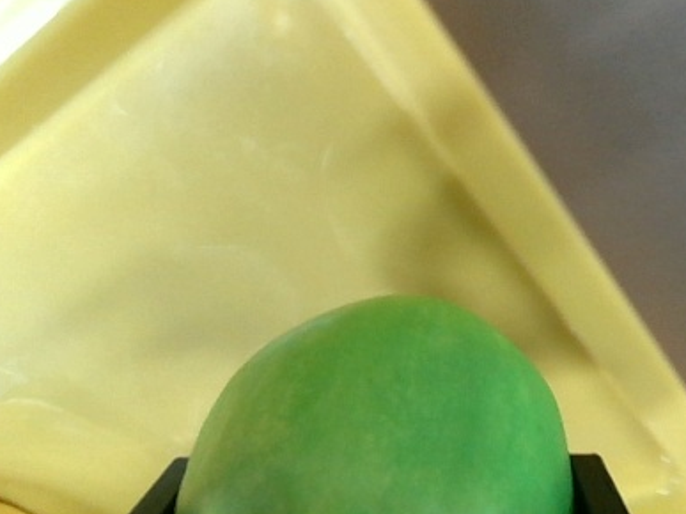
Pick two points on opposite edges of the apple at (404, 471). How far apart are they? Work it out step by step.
Real span ≈ 7.3 cm
Endpoints: (187, 471), (569, 471)
Apparent span = 569 - 187 = 382 px
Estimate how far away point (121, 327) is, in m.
0.222
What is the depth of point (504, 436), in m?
0.125
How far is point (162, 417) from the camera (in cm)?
24.6
